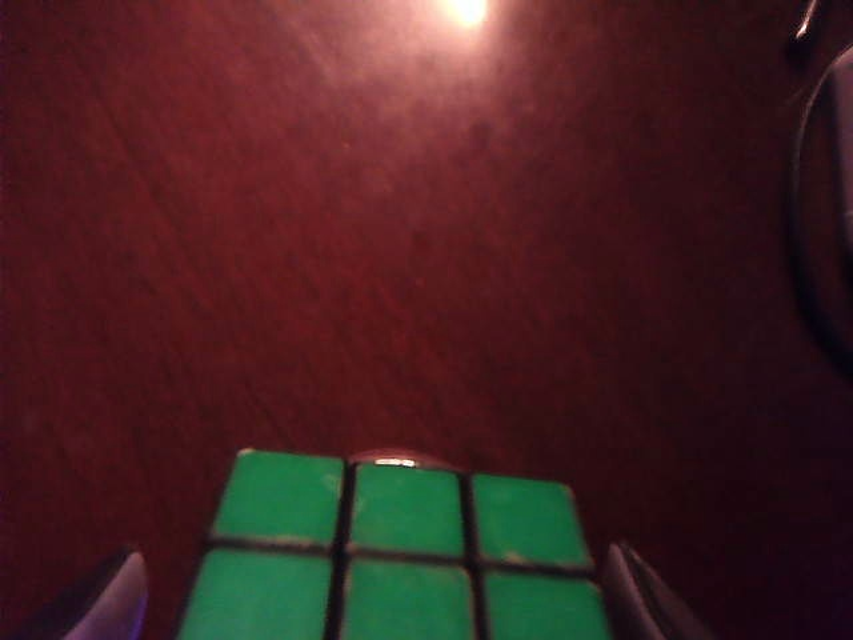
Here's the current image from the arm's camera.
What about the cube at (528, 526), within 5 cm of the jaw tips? Yep
